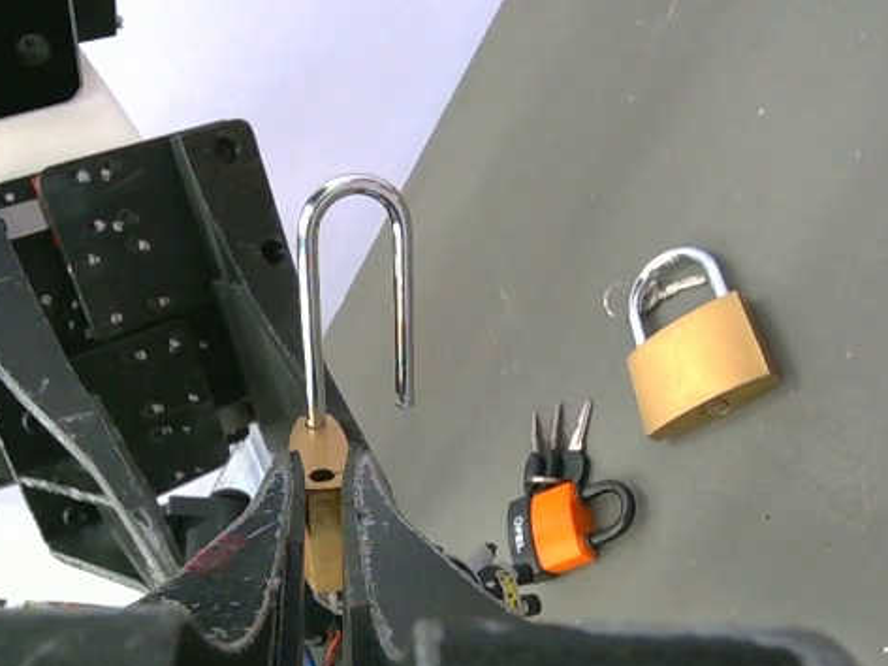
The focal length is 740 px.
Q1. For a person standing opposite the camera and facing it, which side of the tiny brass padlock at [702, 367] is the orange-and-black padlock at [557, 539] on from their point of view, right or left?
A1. Right

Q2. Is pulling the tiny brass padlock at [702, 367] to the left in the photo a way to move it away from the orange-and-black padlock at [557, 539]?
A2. No

